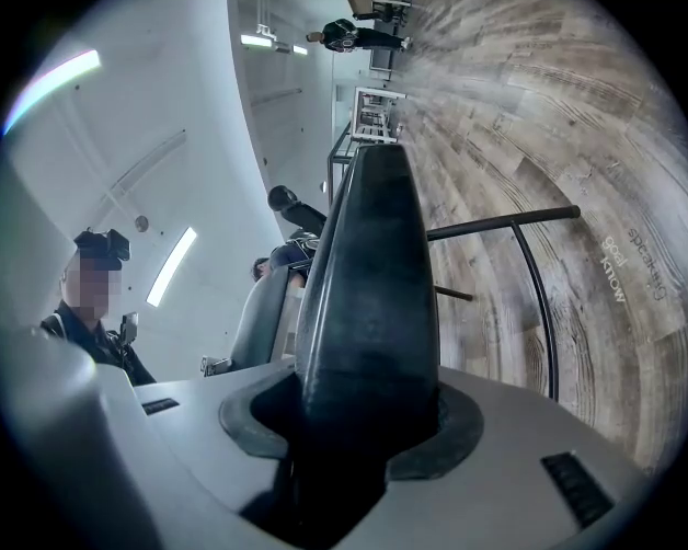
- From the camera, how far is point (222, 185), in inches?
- Its depth is about 100.0 in.
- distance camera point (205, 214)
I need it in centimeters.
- Around 276.9 cm.
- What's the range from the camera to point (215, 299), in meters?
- That's 3.498 m.
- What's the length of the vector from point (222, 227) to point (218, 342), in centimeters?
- They're about 295.3 cm apart.
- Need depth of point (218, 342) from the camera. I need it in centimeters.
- Roughly 360.5 cm from the viewpoint.
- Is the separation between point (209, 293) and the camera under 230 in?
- Yep
